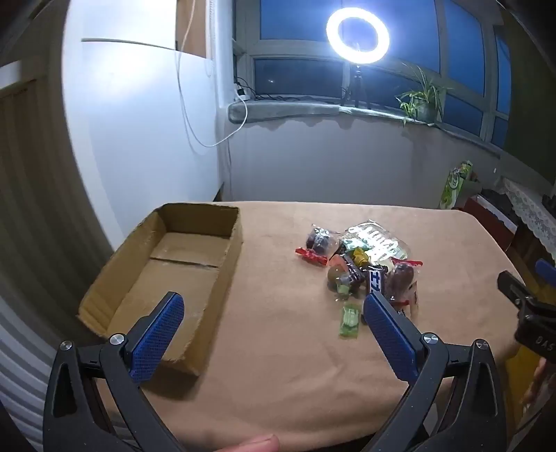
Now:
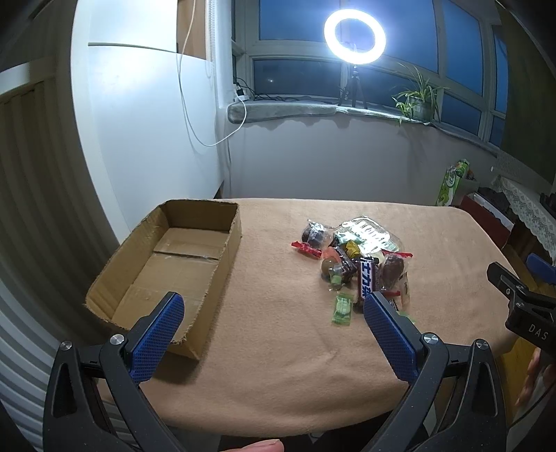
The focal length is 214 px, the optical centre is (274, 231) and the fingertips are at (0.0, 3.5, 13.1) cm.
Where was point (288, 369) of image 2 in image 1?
[293, 384]
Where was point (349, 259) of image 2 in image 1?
[357, 267]
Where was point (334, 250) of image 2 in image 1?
[341, 258]
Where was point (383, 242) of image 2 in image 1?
[391, 249]
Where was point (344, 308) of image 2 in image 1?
[351, 320]
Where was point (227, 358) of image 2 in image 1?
[229, 373]
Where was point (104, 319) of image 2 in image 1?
[98, 332]
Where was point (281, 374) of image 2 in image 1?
[286, 390]
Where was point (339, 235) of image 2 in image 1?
[346, 242]
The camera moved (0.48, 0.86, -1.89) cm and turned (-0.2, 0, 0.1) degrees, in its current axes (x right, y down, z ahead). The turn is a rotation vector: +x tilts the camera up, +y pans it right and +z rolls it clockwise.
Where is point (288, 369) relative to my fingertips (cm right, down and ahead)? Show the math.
Same point in image 1: (293, 384)
Lens distortion: too large to triangulate
Depth ≈ 20.3 cm
Right of the camera ≈ 1.6 cm
Down from the camera ≈ 15.4 cm
Offset = (right, down, depth) - fingertips = (1.6, 15.4, 20.3) - (0.0, 3.5, 13.1) = (1.6, 11.9, 7.2) cm
Between the fingers? no
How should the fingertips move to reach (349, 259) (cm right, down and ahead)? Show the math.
Same point in image 1: (357, 267)
Lens distortion: small
With the camera's turn undone = (357, 267) rotated by (0.2, 0, -0.1) degrees = (357, 266)
Shift in x = 357 - 349 = 8 px, too small to triangulate
Depth ≈ 30.2 cm
Right of the camera ≈ 11.1 cm
Down from the camera ≈ 4.1 cm
Offset = (right, down, depth) - fingertips = (11.1, 4.1, 30.2) - (0.0, 3.5, 13.1) = (11.1, 0.6, 17.1) cm
Between the fingers? no
